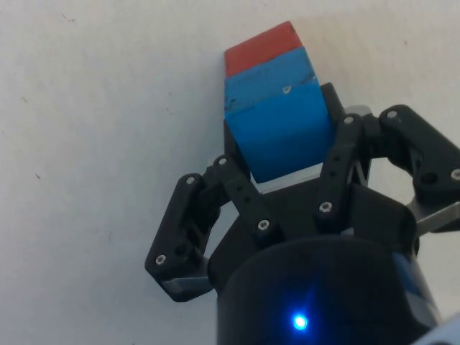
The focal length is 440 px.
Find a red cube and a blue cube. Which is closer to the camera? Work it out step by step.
Red cube: at (260, 47), depth ~ 27.5 cm
Blue cube: at (277, 116), depth ~ 20.0 cm
Compare the depths: 20.0 < 27.5
Answer: blue cube
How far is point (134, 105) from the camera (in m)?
0.33
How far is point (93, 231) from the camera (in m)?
0.40
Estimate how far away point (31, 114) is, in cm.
33.1
